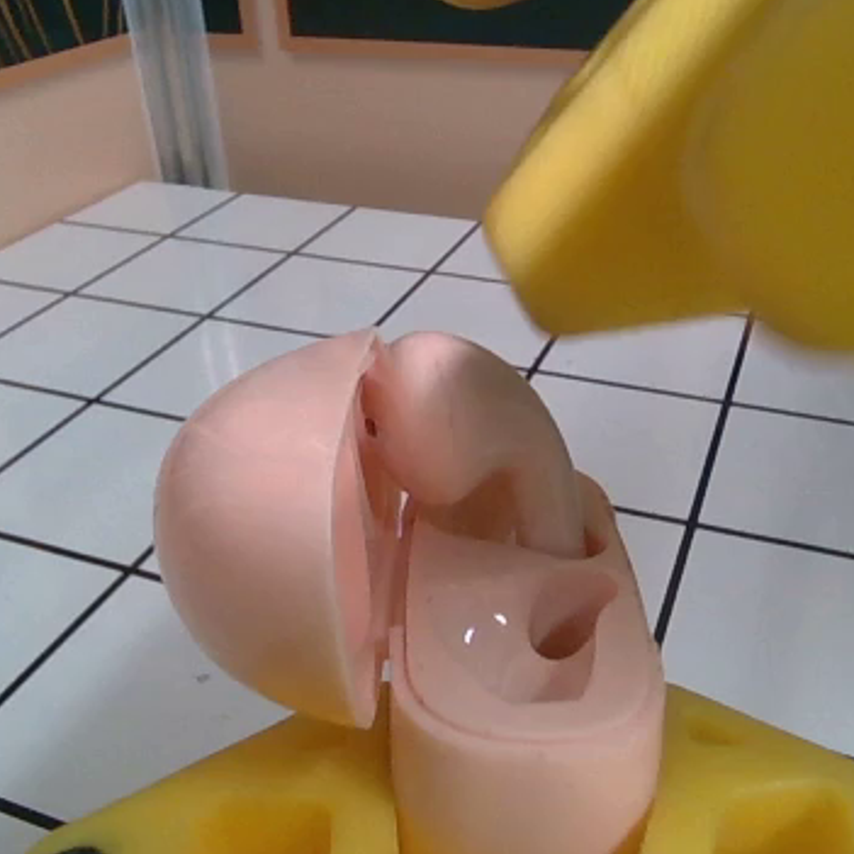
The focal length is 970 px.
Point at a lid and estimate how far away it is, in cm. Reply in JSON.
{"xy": [278, 499], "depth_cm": 7.1}
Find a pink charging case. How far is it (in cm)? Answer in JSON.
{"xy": [495, 585], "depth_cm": 8.2}
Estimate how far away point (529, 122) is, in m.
0.708
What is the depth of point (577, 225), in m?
0.077
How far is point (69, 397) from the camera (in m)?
0.485
